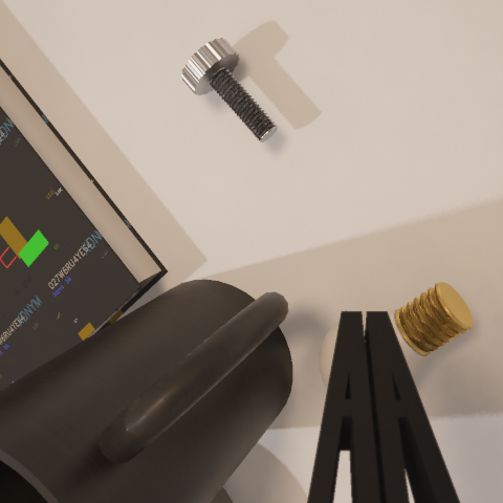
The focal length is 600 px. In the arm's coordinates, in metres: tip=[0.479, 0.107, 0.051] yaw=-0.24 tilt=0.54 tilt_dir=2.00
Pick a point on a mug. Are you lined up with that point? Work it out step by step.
Mug: at (101, 385)
Going straight down, the gripper lands at: (434, 225)
Gap right in the picture ≈ -0.073 m
Gap up in the picture ≈ -0.031 m
Picture right, in the arm's axes = (cos(yaw), sin(yaw)) = (cos(-0.24), sin(-0.24)) = (0.971, -0.238)
Picture up, in the arm's axes = (-sin(yaw), cos(yaw)) = (0.238, 0.971)
Move = gap right * picture right + gap up * picture up = -0.073 * (0.971, -0.238) + (-0.031) * (0.238, 0.971) = (-0.078, -0.013) m
Target = tip + move = (0.479, 0.107) + (-0.078, -0.013) = (0.401, 0.094) m
Length of the move = sqrt((-0.078)^2 + (-0.013)^2) = 0.079 m
Lined up (within 0.02 m)? 0.079 >= 0.02, so no
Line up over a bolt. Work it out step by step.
Bolt: at (218, 77)
Going straight down, the gripper lands at: (434, 225)
Gap right in the picture ≈ -0.070 m
Gap up in the picture ≈ 0.046 m
Picture right, in the arm's axes = (cos(yaw), sin(yaw)) = (cos(-0.24), sin(-0.24)) = (0.971, -0.238)
Picture up, in the arm's axes = (-sin(yaw), cos(yaw)) = (0.238, 0.971)
Move = gap right * picture right + gap up * picture up = -0.070 * (0.971, -0.238) + 0.046 * (0.238, 0.971) = (-0.057, 0.061) m
Target = tip + move = (0.479, 0.107) + (-0.057, 0.061) = (0.422, 0.168) m
Length of the move = sqrt((-0.057)^2 + 0.061^2) = 0.083 m
Already lined up (within 0.02 m)? 0.083 >= 0.02, so no
